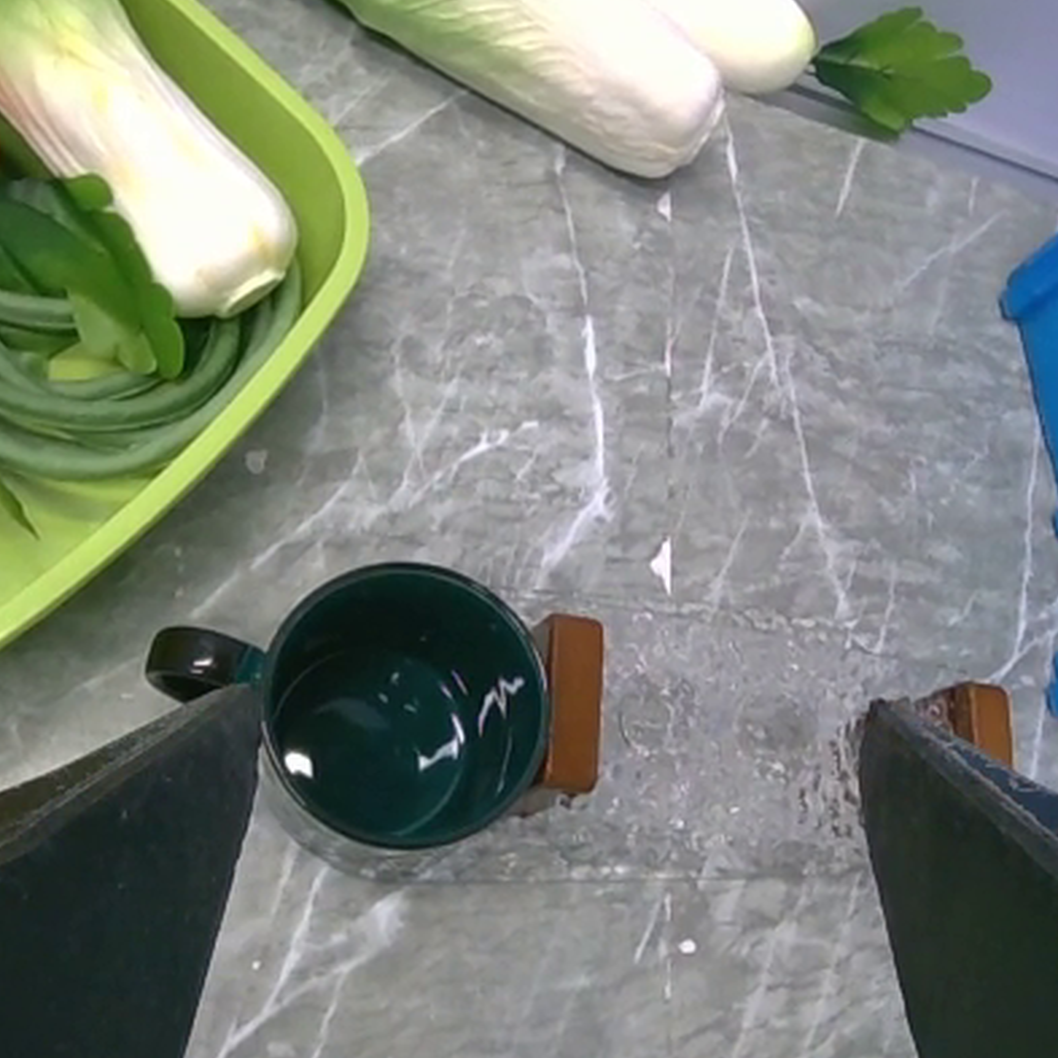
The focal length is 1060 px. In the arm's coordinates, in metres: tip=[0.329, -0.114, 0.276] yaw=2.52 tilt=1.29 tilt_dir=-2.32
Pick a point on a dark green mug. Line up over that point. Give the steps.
Dark green mug: pixel (405, 720)
Spot straight below the gripper: (298, 893)
Error right in the picture ~ 0.030 m
Error up in the picture ~ 0.062 m
Picture right, in the arm's axes = (cos(yaw), sin(yaw)) = (cos(2.52), sin(2.52)) = (-0.813, 0.582)
Picture up, in the arm's axes = (-sin(yaw), cos(yaw)) = (-0.582, -0.813)
Move = error right * picture right + error up * picture up = 0.030 * (-0.813, 0.582) + 0.062 * (-0.582, -0.813) = (-0.060, -0.033) m
Goal = tip + move = (0.329, -0.114) + (-0.060, -0.033) = (0.269, -0.147) m
Distance to move = sqrt((-0.060)**2 + (-0.033)**2) = 0.068 m
Lined up before moving (within 0.02 m)? 0.068 >= 0.02, so no
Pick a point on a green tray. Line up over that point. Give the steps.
Green tray: pixel (321, 265)
Spot straight below the gripper: (298, 893)
Error right in the picture ~ -0.026 m (as if seen from straight overhead; perspective puts the point's pixel right of the landing spot)
Error up in the picture ~ 0.217 m
Picture right, in the arm's axes = (cos(yaw), sin(yaw)) = (cos(2.52), sin(2.52)) = (-0.813, 0.582)
Picture up, in the arm's axes = (-sin(yaw), cos(yaw)) = (-0.582, -0.813)
Move = error right * picture right + error up * picture up = -0.026 * (-0.813, 0.582) + 0.217 * (-0.582, -0.813) = (-0.105, -0.192) m
Goal = tip + move = (0.329, -0.114) + (-0.105, -0.192) = (0.224, -0.306) m
Distance to move = sqrt((-0.105)**2 + (-0.192)**2) = 0.219 m
Lined up before moving (within 0.02 m)? 0.219 >= 0.02, so no
